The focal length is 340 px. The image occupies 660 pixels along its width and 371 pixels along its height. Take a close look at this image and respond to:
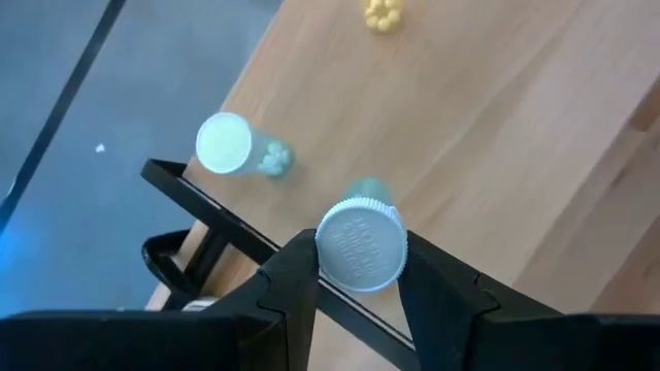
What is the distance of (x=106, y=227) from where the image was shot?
138.2cm

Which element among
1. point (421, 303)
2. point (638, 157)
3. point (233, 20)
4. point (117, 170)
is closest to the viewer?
point (421, 303)

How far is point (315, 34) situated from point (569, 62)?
13.7 centimetres

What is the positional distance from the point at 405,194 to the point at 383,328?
2.78 inches

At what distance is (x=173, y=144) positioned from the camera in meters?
1.32

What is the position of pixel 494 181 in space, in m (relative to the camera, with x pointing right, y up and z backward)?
(0.086, 0.003, -0.176)

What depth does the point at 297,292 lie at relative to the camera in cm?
6.6

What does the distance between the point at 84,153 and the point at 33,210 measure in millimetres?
370

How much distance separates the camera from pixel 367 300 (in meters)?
0.18

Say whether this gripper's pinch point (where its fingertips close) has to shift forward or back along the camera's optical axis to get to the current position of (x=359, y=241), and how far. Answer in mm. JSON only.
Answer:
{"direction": "back", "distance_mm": 18}

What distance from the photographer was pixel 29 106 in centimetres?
149.1

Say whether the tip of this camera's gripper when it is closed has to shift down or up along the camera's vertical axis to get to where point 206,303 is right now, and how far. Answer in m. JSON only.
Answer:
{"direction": "down", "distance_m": 0.097}

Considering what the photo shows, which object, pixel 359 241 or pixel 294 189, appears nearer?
pixel 359 241

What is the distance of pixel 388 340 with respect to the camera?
0.506 feet

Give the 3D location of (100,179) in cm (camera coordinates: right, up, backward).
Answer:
(-97.7, 3.6, -139.7)

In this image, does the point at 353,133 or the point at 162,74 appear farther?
the point at 162,74

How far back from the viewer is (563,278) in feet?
0.55

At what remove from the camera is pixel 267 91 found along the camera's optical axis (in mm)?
202

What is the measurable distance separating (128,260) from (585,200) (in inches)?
61.13

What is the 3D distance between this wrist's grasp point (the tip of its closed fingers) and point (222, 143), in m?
0.07

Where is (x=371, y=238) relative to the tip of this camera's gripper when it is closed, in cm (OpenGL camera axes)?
(0.1, 0.5, 1.8)

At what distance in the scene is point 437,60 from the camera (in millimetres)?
182

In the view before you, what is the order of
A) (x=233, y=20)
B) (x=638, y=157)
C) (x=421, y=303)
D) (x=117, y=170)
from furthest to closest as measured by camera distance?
(x=117, y=170)
(x=233, y=20)
(x=638, y=157)
(x=421, y=303)

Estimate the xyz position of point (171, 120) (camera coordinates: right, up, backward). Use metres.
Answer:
(-0.640, 0.272, -1.327)

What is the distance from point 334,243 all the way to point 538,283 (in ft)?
0.45

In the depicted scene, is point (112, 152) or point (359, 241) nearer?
point (359, 241)

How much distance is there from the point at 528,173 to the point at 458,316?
0.14m
